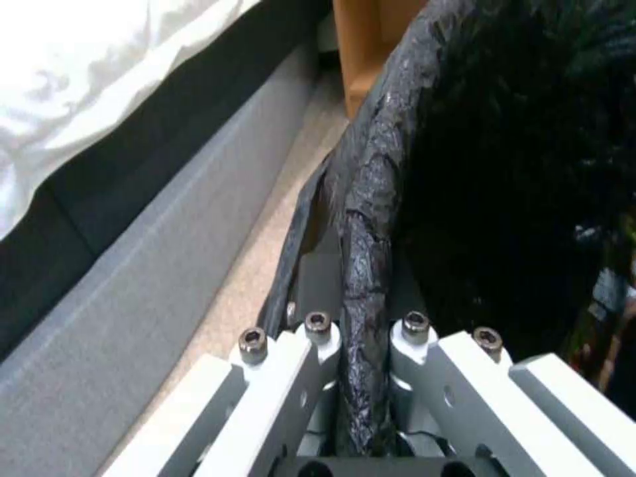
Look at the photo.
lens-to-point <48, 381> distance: 40 cm
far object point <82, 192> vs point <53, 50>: point <82, 192>
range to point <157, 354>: 52 cm
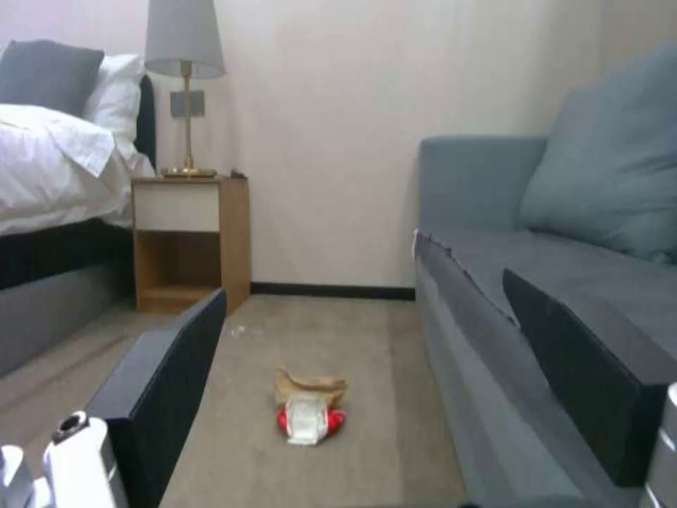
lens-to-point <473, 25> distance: 153 cm
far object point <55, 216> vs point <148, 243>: point <148, 243>
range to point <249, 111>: 168 cm
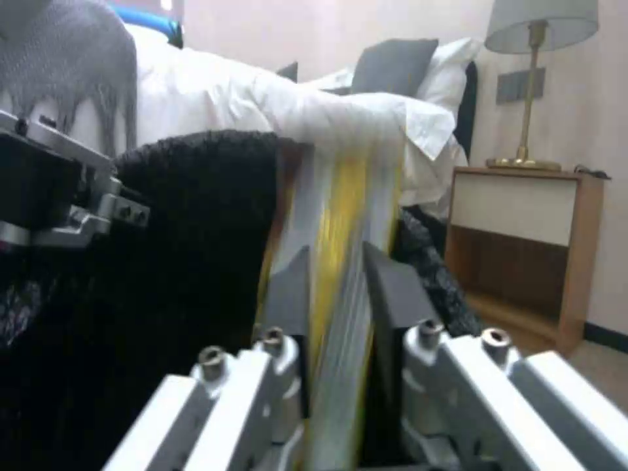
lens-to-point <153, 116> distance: 55 cm
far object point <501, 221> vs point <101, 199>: point <501, 221>
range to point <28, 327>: 16 cm
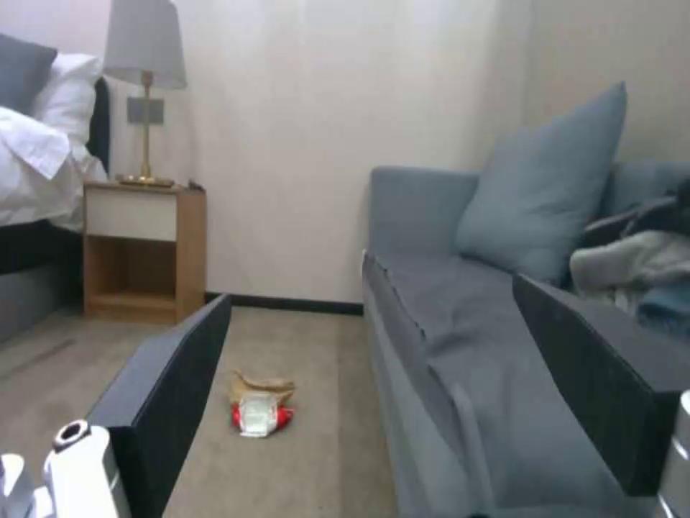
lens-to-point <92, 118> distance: 165 cm
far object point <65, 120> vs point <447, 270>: point <65, 120>
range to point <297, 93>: 175 cm
